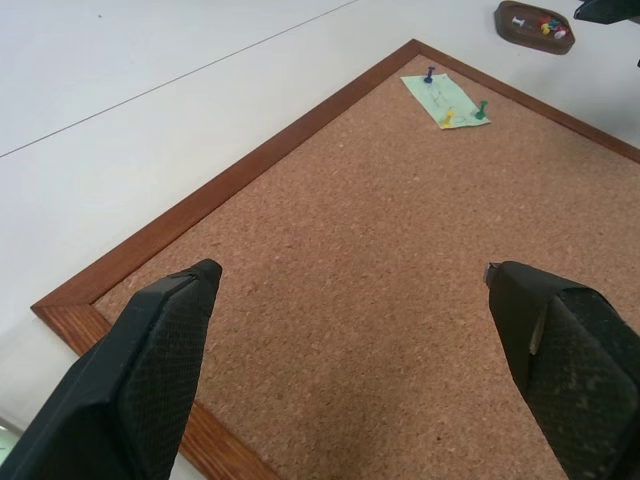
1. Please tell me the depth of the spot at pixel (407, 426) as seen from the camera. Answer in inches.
About 6.8 inches.
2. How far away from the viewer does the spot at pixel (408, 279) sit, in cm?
Its depth is about 21.9 centimeters.
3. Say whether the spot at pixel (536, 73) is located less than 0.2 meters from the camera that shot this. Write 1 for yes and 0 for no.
0
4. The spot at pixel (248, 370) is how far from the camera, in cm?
The spot at pixel (248, 370) sits about 18.0 centimeters away.
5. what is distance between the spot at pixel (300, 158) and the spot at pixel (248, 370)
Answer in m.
roughly 0.145 meters
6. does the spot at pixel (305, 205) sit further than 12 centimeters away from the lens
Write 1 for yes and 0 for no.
1
